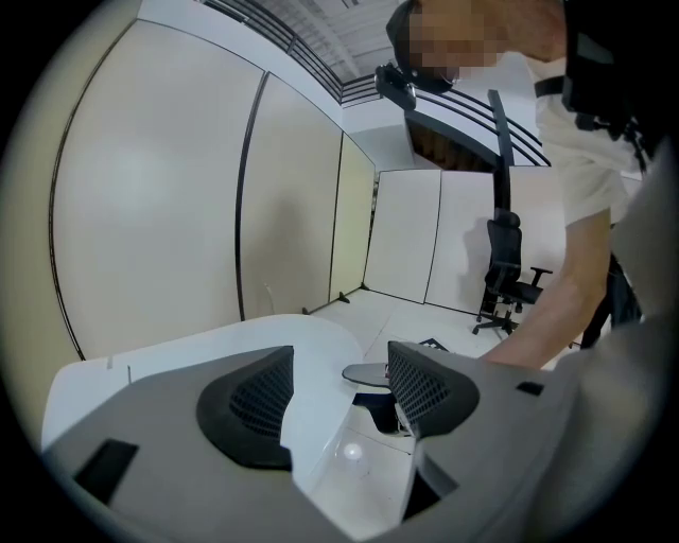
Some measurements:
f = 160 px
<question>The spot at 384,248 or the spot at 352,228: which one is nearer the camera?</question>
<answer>spot at 352,228</answer>
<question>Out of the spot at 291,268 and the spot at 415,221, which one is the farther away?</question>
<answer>spot at 415,221</answer>
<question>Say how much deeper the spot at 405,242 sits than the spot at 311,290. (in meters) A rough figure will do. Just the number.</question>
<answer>0.6</answer>
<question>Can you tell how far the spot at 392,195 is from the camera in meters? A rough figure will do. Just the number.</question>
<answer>2.0</answer>
